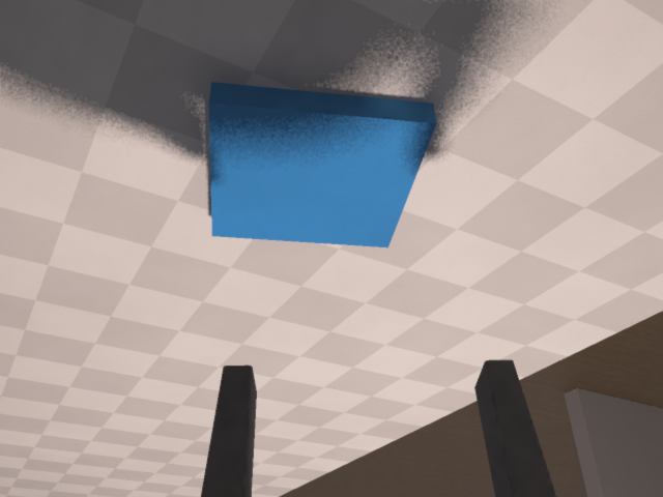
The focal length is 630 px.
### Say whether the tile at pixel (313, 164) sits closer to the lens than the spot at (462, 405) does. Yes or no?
Yes.

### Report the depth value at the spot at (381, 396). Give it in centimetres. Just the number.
30

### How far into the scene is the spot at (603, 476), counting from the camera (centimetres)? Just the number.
260

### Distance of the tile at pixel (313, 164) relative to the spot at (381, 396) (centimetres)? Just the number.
18

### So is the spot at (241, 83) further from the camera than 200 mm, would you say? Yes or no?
No.

